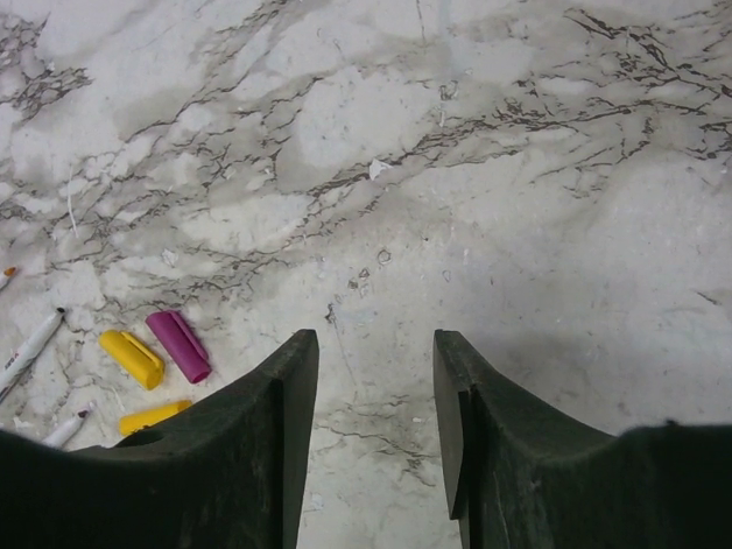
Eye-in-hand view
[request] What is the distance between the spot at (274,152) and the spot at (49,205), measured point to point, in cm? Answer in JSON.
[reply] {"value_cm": 16.1}
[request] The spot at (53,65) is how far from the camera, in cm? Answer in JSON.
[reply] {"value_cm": 30.8}
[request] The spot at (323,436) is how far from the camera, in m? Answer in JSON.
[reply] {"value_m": 0.226}
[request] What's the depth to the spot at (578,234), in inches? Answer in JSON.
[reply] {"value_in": 7.0}
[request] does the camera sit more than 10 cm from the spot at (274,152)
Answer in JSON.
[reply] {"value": true}
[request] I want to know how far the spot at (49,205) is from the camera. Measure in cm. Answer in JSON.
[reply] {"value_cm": 30.9}
